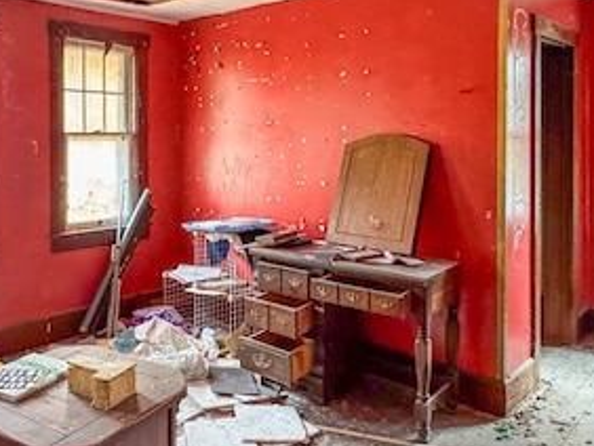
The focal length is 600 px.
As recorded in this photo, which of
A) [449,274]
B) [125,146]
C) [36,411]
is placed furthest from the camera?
[125,146]

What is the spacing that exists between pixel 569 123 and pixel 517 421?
226cm

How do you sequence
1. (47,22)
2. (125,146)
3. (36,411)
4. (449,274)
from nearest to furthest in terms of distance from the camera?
(36,411) → (449,274) → (47,22) → (125,146)

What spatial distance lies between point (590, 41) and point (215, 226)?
3.06 metres

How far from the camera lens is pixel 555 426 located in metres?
3.42

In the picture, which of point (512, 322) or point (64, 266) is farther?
point (64, 266)

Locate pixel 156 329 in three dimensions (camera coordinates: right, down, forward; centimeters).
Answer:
(-97, 71, 401)

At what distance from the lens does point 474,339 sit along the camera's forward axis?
140 inches

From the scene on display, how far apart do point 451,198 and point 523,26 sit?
1065 mm

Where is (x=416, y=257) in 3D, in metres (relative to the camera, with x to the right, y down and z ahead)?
(0.67, 0.19, 3.63)

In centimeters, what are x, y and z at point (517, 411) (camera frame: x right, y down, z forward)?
(118, 103, 356)

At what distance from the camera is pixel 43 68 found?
4.03 m

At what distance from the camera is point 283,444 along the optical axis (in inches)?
118

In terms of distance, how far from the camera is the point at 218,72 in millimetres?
4761

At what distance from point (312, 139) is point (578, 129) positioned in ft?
6.38

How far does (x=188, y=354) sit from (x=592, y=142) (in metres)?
3.33

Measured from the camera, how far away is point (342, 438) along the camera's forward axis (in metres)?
3.15

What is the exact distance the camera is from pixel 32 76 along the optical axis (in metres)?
3.96

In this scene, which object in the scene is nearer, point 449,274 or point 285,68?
point 449,274

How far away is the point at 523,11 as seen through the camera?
355cm

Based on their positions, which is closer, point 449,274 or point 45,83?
point 449,274

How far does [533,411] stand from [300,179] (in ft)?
6.52

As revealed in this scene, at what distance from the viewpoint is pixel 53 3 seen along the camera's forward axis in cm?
406
